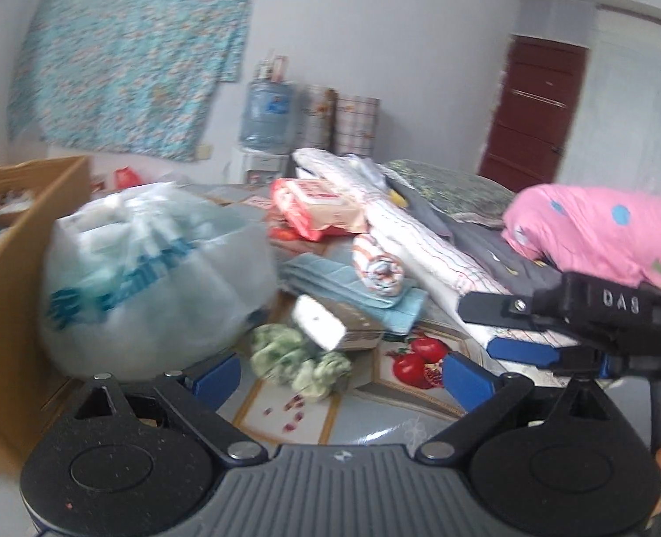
[request] Distance, the light blue folded towel at 339,286 to the long white striped blanket at 427,242? A rough figure will do. Reply in plain English.
[reply] Straight-line distance, the light blue folded towel at 339,286 to the long white striped blanket at 427,242: 16 cm.
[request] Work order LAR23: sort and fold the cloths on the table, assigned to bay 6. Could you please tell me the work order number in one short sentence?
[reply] The work order number is LAR23.
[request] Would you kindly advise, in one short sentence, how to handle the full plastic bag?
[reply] Lift it gently by its gathered top and support it from below so that the thin plastic doesn't tear.
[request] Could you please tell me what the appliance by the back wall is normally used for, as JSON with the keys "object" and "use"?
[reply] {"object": "water dispenser", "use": "dispensing drinking water"}
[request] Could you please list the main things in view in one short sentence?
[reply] In view are a cardboard box, a full plastic bag, a red and beige packet, several cloths, a water dispenser, pink dotted bedding, a dark red door and a black gripper.
